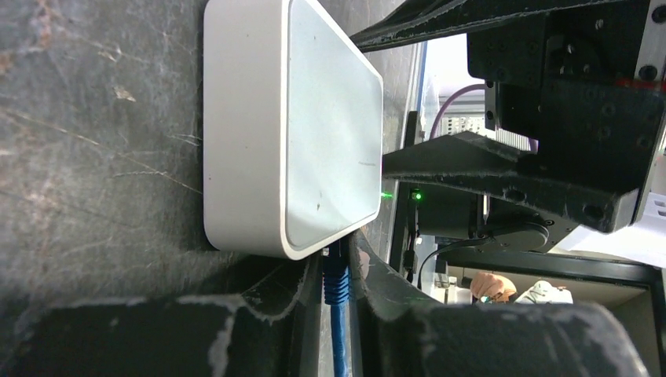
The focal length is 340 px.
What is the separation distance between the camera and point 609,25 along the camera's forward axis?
0.133 meters

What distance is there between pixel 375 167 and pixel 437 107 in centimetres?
50.0

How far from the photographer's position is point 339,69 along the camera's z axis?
10.6cm

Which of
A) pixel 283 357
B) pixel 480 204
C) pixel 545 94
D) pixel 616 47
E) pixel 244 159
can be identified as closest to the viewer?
pixel 283 357

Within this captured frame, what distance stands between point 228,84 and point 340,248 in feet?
0.248

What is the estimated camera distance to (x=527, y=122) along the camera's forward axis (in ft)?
0.645

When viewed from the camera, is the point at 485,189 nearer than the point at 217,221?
No

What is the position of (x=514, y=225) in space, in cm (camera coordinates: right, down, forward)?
(15.1, 3.0, 29.1)

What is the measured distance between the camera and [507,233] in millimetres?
288

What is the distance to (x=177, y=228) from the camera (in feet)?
0.263

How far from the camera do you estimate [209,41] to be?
0.264 ft

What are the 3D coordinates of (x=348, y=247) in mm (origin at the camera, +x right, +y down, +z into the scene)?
(4, 22, 128)

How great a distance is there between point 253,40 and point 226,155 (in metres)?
0.027

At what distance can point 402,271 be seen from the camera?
1.076ft

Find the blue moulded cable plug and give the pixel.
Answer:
[334, 283]

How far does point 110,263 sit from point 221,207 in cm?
2.5

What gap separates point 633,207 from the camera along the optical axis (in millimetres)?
142

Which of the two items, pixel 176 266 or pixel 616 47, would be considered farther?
pixel 616 47
